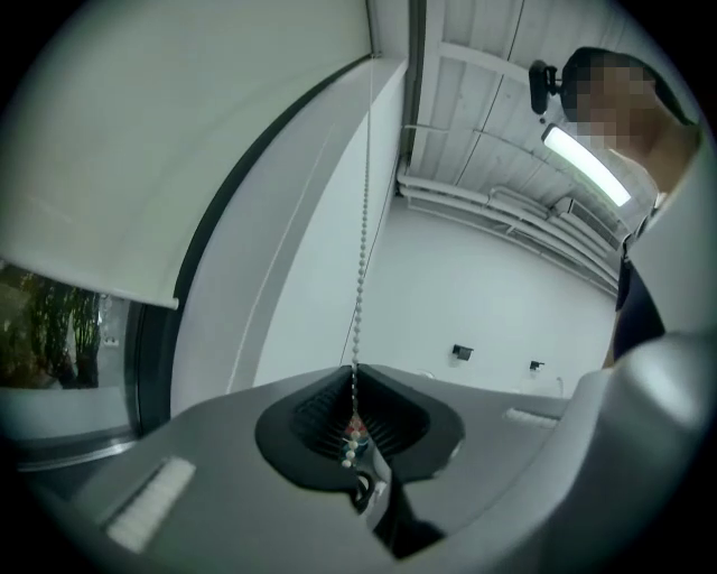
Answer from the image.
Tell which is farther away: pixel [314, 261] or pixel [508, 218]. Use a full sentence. Comparing pixel [508, 218] and pixel [314, 261], the more distant object is pixel [508, 218].
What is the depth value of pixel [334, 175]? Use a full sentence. From the viewpoint of this photo, pixel [334, 175] is 11.2 inches away.
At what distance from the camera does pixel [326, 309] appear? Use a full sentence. From the look of it, pixel [326, 309] is 18.9 inches from the camera.
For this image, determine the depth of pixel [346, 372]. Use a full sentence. The camera sees pixel [346, 372] at a depth of 3.8 inches.
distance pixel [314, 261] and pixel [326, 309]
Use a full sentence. The Euclidean distance from pixel [314, 261] to pixel [326, 309] measures 8.0 inches.
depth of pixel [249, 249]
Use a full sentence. From the lens, pixel [249, 249] is about 10.4 inches away.
